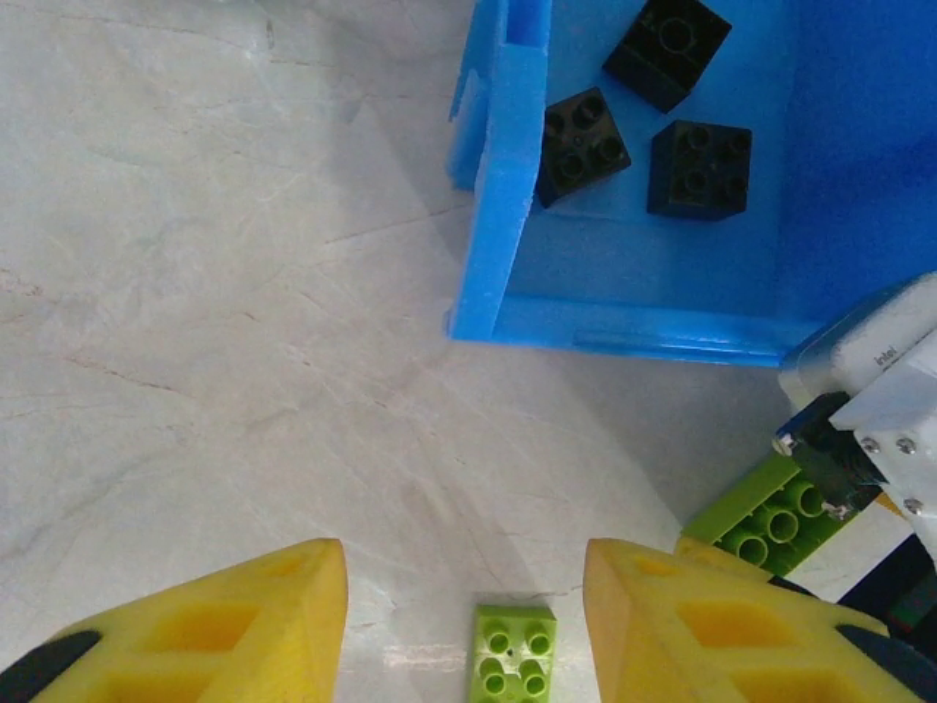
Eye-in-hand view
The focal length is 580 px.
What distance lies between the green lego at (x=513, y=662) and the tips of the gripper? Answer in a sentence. From the fingertips, the distance to the green lego at (x=513, y=662) comes to 15.6 cm.
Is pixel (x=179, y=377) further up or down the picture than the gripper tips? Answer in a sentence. In the picture, pixel (x=179, y=377) appears further up.
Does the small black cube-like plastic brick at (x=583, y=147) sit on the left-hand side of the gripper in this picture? nope
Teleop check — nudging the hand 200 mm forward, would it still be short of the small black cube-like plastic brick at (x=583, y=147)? nope
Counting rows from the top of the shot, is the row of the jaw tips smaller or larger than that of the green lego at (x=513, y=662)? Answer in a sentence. The row number is smaller for the jaw tips.
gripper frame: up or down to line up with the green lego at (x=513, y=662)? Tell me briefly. It's down.
